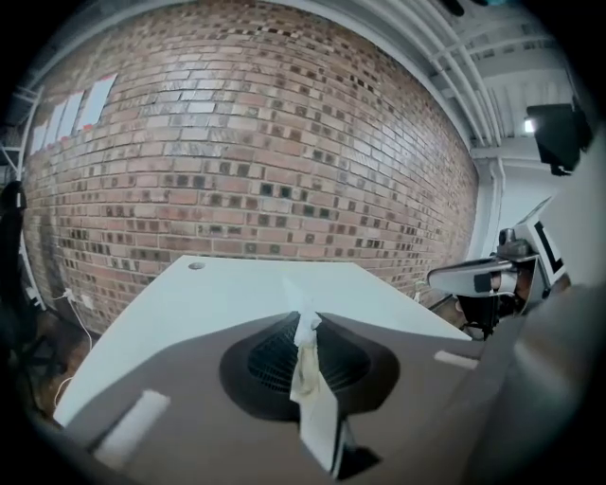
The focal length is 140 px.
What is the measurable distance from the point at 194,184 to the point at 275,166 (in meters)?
0.315

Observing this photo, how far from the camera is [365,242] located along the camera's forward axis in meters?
0.751

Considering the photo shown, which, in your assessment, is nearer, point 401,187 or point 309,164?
point 309,164

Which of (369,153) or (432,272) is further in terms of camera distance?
(369,153)

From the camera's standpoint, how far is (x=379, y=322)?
0.301 m

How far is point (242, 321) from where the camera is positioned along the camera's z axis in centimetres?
25.5

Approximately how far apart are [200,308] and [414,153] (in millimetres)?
1320

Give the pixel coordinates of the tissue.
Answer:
(305, 365)

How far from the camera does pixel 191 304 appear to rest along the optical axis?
25.7 centimetres

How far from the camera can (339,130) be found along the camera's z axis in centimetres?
55.1

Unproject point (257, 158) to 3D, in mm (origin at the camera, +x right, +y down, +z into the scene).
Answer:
(-175, -318, 486)

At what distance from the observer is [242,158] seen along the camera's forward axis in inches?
18.49

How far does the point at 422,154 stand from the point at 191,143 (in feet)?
4.501

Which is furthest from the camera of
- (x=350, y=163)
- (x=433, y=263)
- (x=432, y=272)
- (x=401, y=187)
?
(x=433, y=263)

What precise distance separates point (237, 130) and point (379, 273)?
1064 mm

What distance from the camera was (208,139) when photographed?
0.408 m

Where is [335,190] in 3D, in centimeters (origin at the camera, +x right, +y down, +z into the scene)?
(14.9, -23.3, 62.1)

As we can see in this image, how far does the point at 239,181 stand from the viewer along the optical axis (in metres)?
0.488
